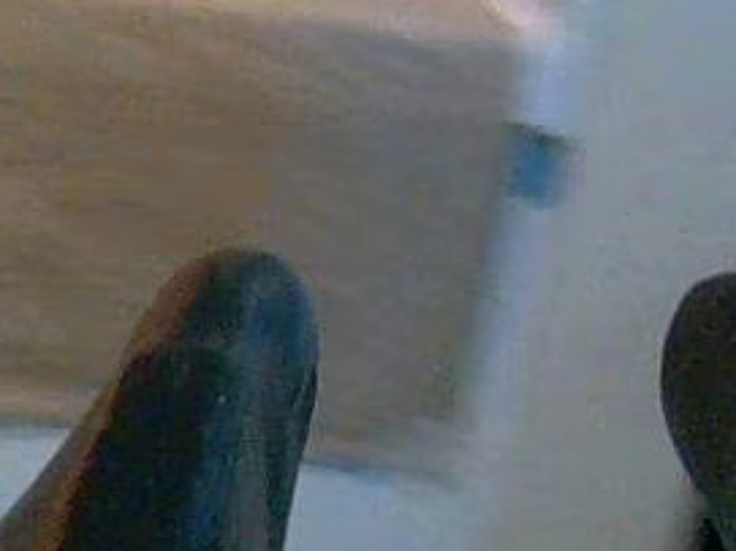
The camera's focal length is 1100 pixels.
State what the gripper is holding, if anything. The gripper doesn't appear to be holding anything.
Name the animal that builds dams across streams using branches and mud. The beaver
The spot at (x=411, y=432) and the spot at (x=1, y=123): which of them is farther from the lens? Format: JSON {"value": "spot at (x=411, y=432)"}
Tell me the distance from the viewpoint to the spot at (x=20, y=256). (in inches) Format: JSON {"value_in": 17.1}
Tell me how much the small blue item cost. Can't tell from the photo
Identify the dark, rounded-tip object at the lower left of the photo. A gripper finger
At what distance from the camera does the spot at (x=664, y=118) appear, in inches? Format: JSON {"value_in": 15.8}
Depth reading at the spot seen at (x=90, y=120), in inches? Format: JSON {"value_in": 16.0}
